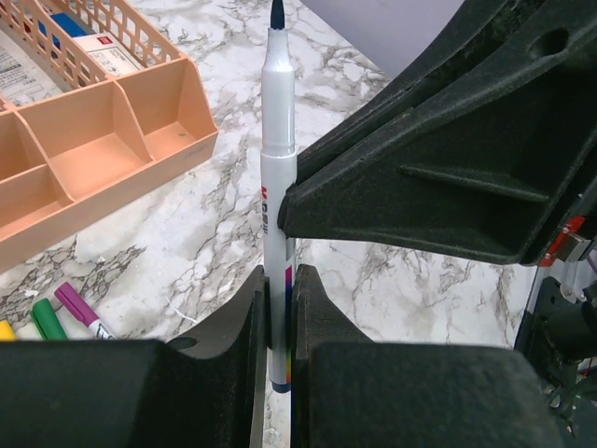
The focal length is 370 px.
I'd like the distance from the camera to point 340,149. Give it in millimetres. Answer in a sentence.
The estimated depth of point 340,149 from the camera is 107 mm.

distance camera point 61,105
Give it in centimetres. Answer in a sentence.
From the lens, point 61,105 is about 28.9 cm away.

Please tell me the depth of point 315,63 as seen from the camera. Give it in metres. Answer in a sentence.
The distance between the lens and point 315,63 is 0.608 m.

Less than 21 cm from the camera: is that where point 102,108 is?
no

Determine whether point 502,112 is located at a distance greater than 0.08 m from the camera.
yes

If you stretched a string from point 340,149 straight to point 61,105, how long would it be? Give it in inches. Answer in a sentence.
From point 340,149 to point 61,105 it is 11.2 in.

